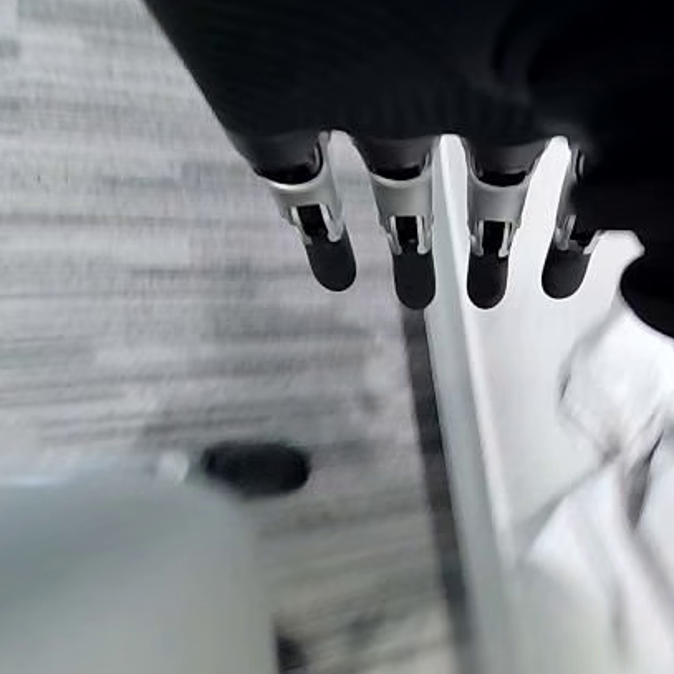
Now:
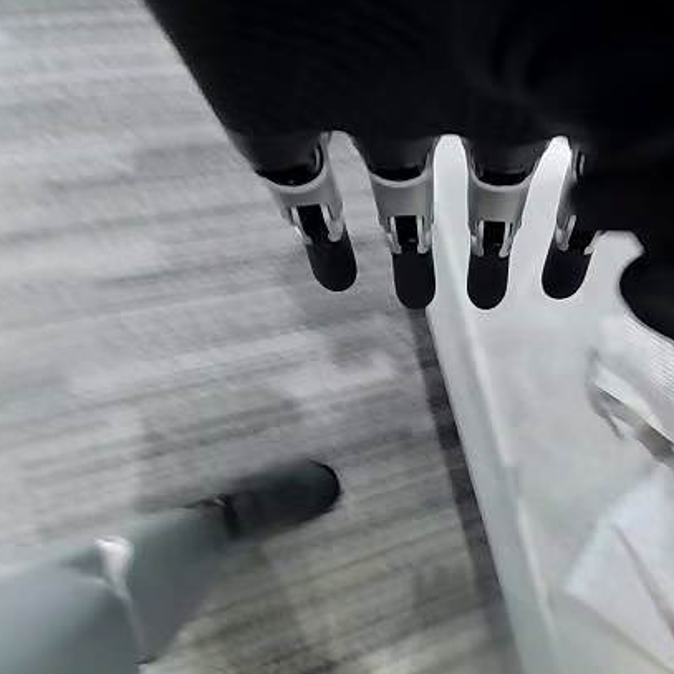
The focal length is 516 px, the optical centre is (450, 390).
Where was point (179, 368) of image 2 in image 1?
[197, 355]
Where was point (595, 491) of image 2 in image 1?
[557, 483]
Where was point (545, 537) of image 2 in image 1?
[515, 517]
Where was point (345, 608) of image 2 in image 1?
[315, 590]
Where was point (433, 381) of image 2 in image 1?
[419, 396]
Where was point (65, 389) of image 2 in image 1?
[90, 360]
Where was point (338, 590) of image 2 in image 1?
[312, 573]
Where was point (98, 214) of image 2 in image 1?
[143, 210]
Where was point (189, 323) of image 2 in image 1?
[211, 316]
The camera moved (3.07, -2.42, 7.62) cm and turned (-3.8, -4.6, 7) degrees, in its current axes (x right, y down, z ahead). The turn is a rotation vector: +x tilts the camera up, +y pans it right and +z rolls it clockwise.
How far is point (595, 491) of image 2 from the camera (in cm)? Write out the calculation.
In image 1: (557, 483)
Lens distortion: small
With the camera's turn undone = (557, 483) rotated by (3.8, 4.6, -7) degrees = (608, 433)
Shift in y = 433 - 491 = -58 px
Pixels from centre = 433 - 390 = 43 px
Depth = (focal length × move down - pixels from centre × move ahead) / shift = (516 × (-2.42) - 43 × 7.62) / (-58) = (-1248.72 - 327.66) / (-58) = -1576.38 / (-58) = 27.2 cm
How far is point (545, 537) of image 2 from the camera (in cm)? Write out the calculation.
In image 1: (515, 517)
Lens distortion: small
With the camera's turn undone = (515, 517) rotated by (3.8, 4.6, -7) degrees = (569, 472)
Shift in y = 472 - 537 = -65 px
Pixels from centre = 472 - 390 = 82 px
Depth = (focal length × move down - pixels from centre × move ahead) / shift = (516 × (-2.42) - 82 × 7.62) / (-65) = (-1248.72 - 624.84) / (-65) = -1873.56 / (-65) = 28.8 cm
